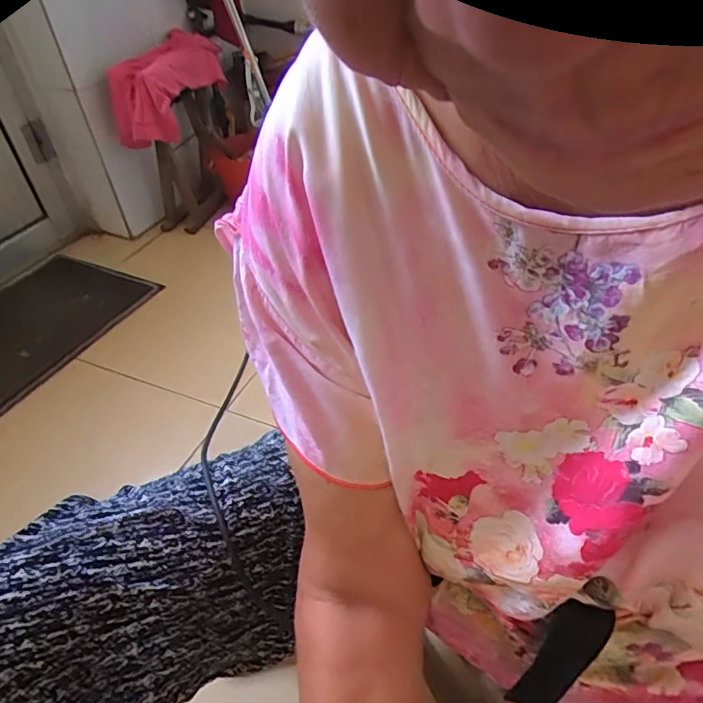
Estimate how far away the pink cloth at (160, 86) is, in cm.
118.4
